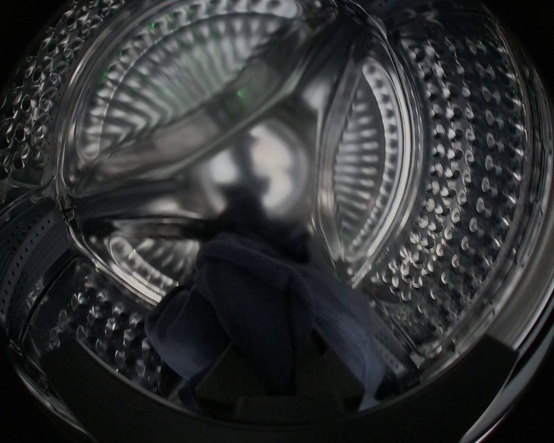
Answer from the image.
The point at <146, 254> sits 14.5 cm from the camera.
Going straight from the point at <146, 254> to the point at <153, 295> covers 8.3 cm.
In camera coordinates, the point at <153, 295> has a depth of 17.3 cm.
